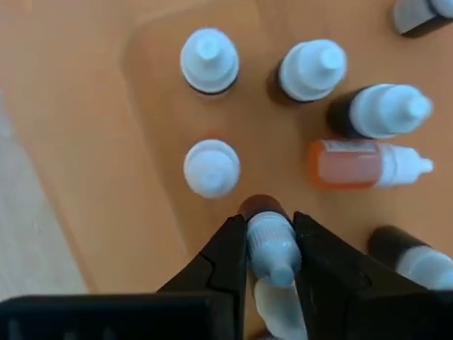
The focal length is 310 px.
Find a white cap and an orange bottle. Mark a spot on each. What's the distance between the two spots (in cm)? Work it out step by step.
White cap: at (208, 55), depth: about 8.3 cm
Orange bottle: at (359, 164), depth: about 10.7 cm
Difference in the image plane: about 5.7 cm
Depth difference = 10.7 - 8.3 = 2.4 cm
Straight-line distance = sqrt(difference in the image plane^2 + depth difference^2) = sqrt(5.7^2 + 2.4^2) = 6.2 cm
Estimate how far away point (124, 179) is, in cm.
12.1
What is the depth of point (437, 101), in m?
0.124
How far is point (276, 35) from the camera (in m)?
0.117
